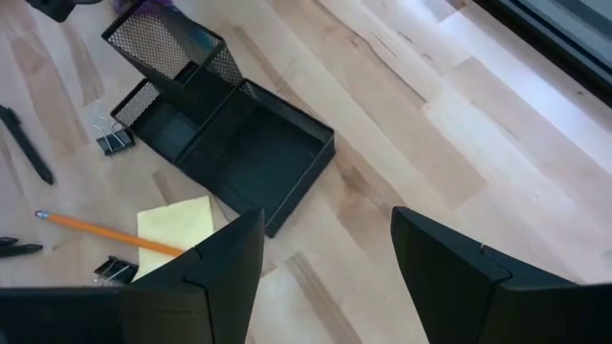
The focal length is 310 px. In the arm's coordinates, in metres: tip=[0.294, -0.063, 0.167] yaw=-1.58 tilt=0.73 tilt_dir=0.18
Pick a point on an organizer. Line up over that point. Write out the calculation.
Organizer: at (230, 143)
Where the gripper would land: (349, 260)
Gap right in the image ≈ -0.118 m
Gap up in the image ≈ 0.117 m
Image right, in the arm's axes = (cos(yaw), sin(yaw)) = (cos(-1.58), sin(-1.58)) = (-0.009, -1.000)
Image up, in the arm's axes = (-sin(yaw), cos(yaw)) = (1.000, -0.009)
Move = gap right · image right + gap up · image up = -0.118 · (-0.009, -1.000) + 0.117 · (1.000, -0.009) = (0.118, 0.117) m
Goal = tip + move = (0.294, -0.063) + (0.118, 0.117) = (0.412, 0.054) m
Length of the move = √(0.118² + 0.117²) = 0.166 m
Lined up before moving (within 0.02 m)? 0.166 ≥ 0.02, so no
